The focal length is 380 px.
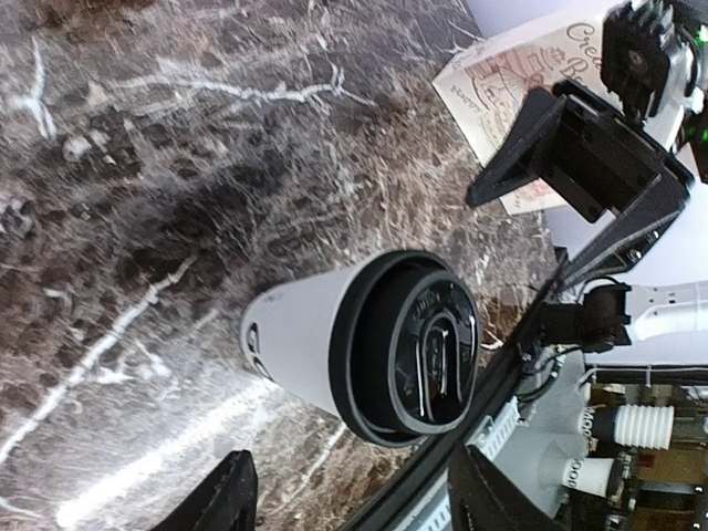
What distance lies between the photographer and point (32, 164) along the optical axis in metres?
0.154

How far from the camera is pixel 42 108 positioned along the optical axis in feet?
0.513

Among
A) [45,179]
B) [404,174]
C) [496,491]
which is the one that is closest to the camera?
[496,491]

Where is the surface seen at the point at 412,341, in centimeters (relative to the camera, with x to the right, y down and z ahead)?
(2.6, 2.9, 14.3)

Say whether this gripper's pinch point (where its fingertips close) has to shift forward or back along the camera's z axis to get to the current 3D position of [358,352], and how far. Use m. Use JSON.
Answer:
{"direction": "forward", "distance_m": 0.047}

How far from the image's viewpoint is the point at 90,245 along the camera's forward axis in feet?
0.577

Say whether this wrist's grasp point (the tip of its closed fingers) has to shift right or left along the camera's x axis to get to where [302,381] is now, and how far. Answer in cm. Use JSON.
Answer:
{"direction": "left", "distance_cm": 2.1}

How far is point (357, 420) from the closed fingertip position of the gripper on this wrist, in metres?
0.044

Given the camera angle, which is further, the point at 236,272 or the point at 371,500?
the point at 371,500

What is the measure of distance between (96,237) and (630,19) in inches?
10.89

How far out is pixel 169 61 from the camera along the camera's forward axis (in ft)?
0.686

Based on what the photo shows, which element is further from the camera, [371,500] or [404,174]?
[404,174]

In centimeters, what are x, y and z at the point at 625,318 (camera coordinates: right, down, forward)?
(35.8, 6.5, 39.0)

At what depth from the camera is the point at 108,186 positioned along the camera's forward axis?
7.26 inches

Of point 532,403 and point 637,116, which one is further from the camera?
point 532,403

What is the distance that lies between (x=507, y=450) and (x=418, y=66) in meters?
0.501

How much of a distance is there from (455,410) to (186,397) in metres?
0.152

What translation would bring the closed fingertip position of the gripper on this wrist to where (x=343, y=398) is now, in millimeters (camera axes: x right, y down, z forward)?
(-3, -5, 43)

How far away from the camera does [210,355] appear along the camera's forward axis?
8.57 inches

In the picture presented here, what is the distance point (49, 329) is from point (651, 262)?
0.805 metres

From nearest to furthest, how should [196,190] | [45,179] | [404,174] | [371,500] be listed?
[45,179] < [196,190] < [371,500] < [404,174]

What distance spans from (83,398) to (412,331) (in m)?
0.176

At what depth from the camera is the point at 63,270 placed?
0.165 meters

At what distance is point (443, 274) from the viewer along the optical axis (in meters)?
0.154

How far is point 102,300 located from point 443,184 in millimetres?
334

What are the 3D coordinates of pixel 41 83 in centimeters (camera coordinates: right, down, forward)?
(-17.8, -10.8, 15.5)

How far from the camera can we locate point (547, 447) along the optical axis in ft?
1.780
